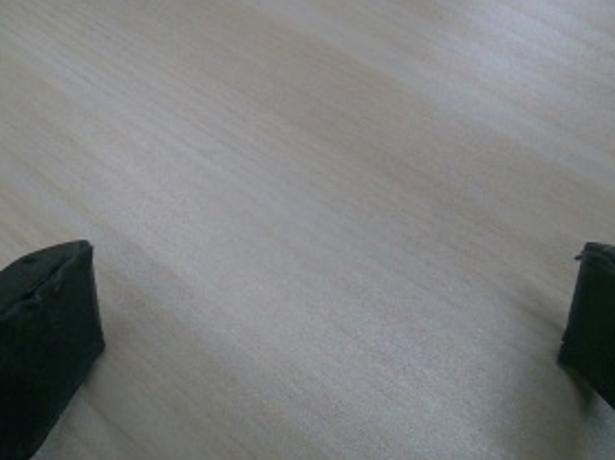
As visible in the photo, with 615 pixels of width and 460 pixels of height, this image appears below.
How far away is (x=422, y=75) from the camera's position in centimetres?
13.0

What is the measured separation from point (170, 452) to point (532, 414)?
0.225 feet

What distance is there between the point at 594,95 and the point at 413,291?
0.077m

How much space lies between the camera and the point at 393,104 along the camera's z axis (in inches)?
4.93

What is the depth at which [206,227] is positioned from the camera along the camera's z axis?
0.108 meters

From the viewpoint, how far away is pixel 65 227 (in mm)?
106

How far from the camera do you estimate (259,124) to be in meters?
0.121

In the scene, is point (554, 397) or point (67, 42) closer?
point (554, 397)

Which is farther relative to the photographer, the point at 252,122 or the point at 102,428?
the point at 252,122

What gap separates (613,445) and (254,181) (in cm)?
8.9

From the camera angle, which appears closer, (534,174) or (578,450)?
(578,450)

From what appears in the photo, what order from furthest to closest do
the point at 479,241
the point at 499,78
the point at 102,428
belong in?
the point at 499,78 → the point at 479,241 → the point at 102,428

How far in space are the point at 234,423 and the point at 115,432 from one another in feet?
0.073

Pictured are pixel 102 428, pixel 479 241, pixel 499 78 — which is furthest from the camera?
pixel 499 78

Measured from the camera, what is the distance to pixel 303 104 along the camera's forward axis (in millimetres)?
124

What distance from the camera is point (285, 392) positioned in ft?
0.305

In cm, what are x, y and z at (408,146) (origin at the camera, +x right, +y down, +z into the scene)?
(2.5, -2.1, 12.0)

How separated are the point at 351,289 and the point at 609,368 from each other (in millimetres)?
47

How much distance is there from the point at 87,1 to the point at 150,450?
126mm

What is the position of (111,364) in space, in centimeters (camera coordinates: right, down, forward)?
(-3.9, 2.7, 9.4)

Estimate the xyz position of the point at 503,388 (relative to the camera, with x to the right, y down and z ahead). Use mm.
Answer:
(38, 31, 95)

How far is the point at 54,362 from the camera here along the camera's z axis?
69mm

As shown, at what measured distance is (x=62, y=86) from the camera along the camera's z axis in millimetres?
124
